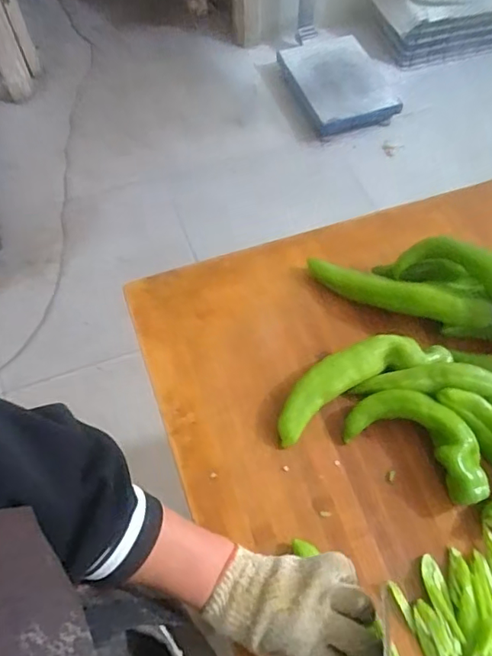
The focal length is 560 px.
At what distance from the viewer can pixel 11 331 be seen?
5.183ft

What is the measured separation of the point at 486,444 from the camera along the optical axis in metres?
0.54

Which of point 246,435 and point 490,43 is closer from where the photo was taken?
point 246,435

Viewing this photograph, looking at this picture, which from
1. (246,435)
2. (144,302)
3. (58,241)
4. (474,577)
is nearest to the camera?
(474,577)

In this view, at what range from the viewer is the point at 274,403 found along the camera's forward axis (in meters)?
0.60

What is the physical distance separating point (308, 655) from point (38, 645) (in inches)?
10.75

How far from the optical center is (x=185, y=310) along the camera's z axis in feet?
2.16

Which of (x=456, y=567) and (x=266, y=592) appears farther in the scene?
(x=456, y=567)

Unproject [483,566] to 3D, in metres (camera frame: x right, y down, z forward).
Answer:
(0.219, 0.219, 0.500)

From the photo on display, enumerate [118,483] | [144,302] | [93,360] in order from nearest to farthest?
[118,483] → [144,302] → [93,360]

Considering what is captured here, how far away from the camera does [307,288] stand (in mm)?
669

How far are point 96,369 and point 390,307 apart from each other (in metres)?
1.06

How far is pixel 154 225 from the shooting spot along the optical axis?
183.2 centimetres

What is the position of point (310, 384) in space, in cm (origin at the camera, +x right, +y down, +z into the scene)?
(6.6, 5.8, 57.1)

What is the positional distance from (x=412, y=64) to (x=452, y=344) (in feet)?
6.16

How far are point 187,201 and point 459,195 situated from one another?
1.32 metres

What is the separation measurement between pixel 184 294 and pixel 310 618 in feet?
1.24

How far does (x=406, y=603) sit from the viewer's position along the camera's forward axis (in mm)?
490

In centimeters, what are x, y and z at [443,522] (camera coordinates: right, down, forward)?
(19.2, 18.9, 53.1)

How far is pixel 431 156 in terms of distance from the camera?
1937 mm

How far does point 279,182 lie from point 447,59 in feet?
2.82

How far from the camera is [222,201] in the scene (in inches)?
76.98

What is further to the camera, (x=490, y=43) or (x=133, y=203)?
(x=490, y=43)
